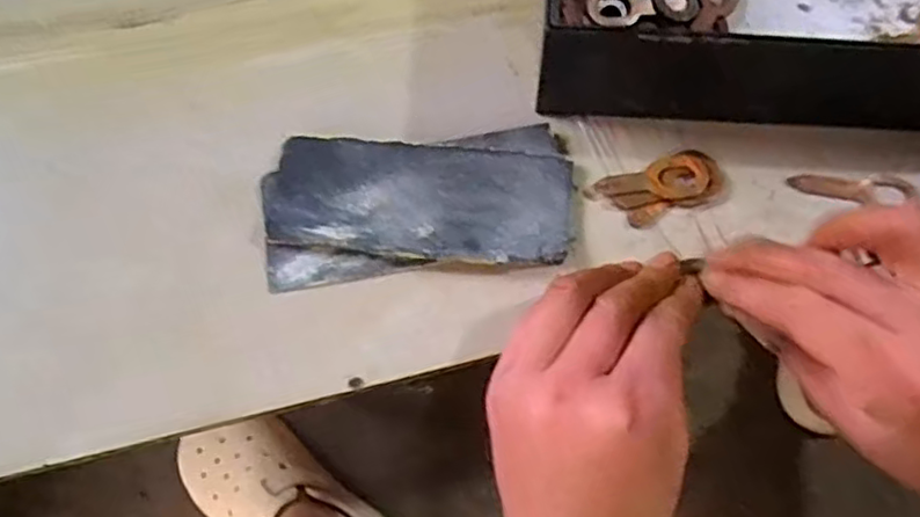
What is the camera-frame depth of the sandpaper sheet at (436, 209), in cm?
33.8
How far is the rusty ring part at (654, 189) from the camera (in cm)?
33.8
